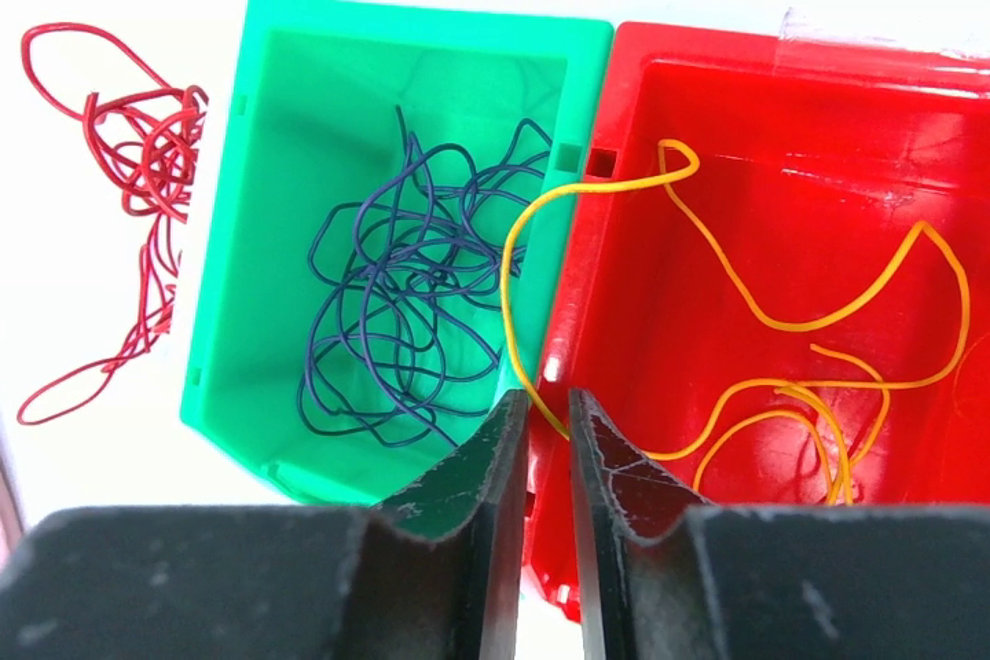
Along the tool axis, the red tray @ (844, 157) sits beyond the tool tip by 0.078 m.
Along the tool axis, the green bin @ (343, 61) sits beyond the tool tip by 0.110 m.
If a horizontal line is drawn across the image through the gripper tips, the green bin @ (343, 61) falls above it.
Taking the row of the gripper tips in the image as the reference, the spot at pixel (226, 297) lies above it.
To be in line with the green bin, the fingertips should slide 0.067 m left.
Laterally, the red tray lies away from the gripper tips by 0.093 m right.
